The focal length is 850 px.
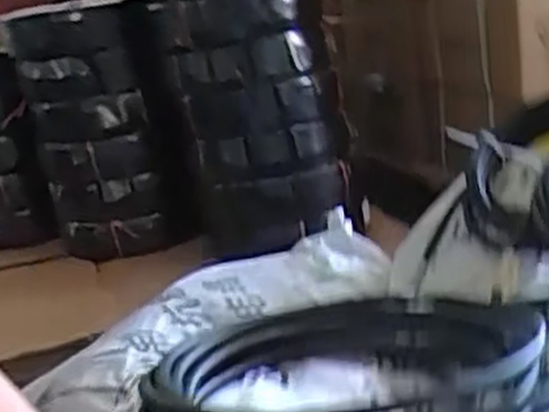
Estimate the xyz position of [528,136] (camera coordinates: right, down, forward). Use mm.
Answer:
(323, -89, 1064)

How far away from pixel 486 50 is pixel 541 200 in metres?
1.195

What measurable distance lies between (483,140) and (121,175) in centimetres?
121.1

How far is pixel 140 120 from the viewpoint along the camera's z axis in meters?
1.995

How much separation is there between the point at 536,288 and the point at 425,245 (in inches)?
14.62

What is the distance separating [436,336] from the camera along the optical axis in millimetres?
683

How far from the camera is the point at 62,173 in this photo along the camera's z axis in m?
2.139

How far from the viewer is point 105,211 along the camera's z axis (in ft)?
7.064

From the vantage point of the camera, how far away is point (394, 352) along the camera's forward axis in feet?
2.241

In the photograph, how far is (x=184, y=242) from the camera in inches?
81.94

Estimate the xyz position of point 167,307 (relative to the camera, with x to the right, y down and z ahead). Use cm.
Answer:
(-14.6, 14.0, 119.8)

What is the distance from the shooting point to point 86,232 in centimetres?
217.6

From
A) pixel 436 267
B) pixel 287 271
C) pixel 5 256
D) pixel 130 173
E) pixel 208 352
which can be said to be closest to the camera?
pixel 208 352

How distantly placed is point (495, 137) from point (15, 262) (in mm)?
1588

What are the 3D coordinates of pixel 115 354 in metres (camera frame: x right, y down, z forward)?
(-0.199, 0.188, 1.099)

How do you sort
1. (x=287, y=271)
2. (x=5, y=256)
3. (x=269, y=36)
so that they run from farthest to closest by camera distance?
(x=5, y=256), (x=269, y=36), (x=287, y=271)

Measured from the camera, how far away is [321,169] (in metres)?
1.890

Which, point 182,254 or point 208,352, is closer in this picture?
point 208,352

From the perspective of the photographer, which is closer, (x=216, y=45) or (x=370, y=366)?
(x=370, y=366)

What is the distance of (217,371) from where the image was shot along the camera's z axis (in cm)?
65.1

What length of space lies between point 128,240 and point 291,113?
54.8 centimetres

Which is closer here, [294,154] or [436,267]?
[436,267]

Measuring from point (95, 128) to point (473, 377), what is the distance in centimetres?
168.5
